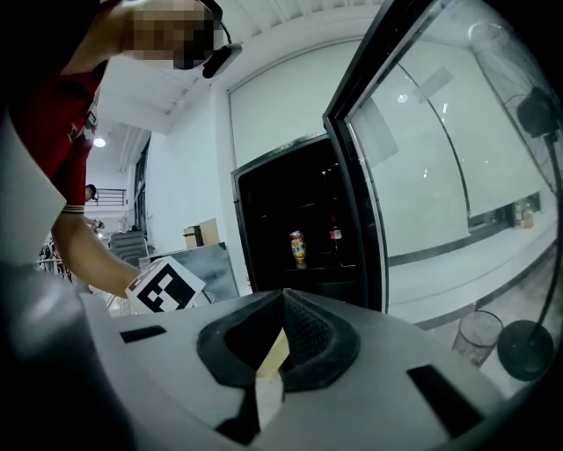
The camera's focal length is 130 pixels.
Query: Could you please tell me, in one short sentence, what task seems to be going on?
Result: The gripper seems to be approaching an open cabinet, perhaps to pick up a drink.
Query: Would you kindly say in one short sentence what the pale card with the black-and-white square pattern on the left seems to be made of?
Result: It seems to be made of paper or card.
Query: In the actual world, the bottle near (334, 235) is how far from the fridge near (289, 220), in inches?
Result: 8.8 in
Query: Is it more than 40 in from the camera to the fridge near (289, 220)? True or false?
Result: False
Query: Can you tell me which is farther away, the bottle near (334, 235) or the can near (299, 247)?
Result: The can
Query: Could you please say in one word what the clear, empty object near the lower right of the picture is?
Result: Glass
